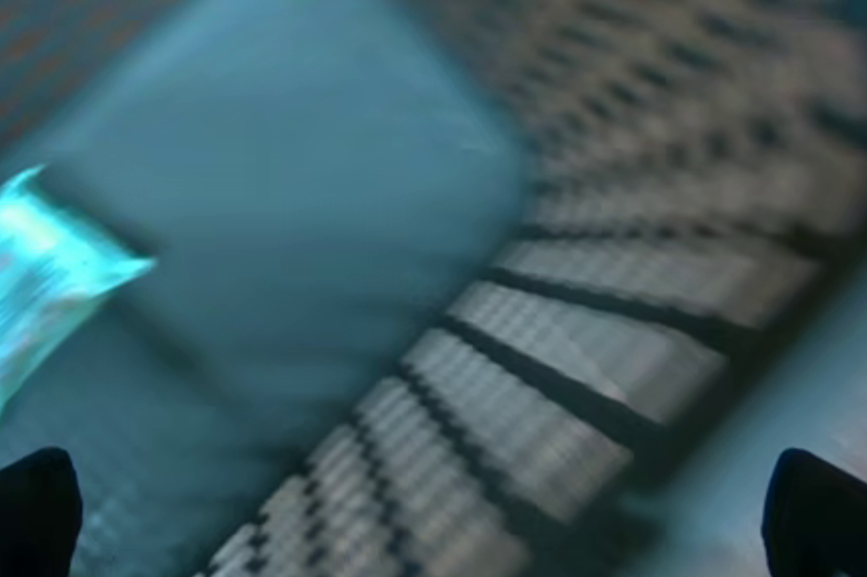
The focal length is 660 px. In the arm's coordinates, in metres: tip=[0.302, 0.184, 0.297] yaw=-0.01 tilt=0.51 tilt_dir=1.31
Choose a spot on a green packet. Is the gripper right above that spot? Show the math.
Green packet: at (27, 274)
Where the gripper would land: (342, 331)
Offset right in the image ≈ -0.162 m
Offset up in the image ≈ 0.032 m
Image right, in the arm's axes = (cos(yaw), sin(yaw)) = (cos(-0.01), sin(-0.01)) = (1.000, -0.010)
Image up, in the arm's axes = (-sin(yaw), cos(yaw)) = (0.010, 1.000)
Move = offset right × image right + offset up × image up = -0.162 × (1.000, -0.010) + 0.032 × (0.010, 1.000) = (-0.162, 0.034) m
Goal = tip + move = (0.302, 0.184) + (-0.162, 0.034) = (0.140, 0.218) m
Distance to move = √((-0.162)² + 0.034²) = 0.166 m
Lined up (within 0.02 m)? 0.166 ≥ 0.02, so no
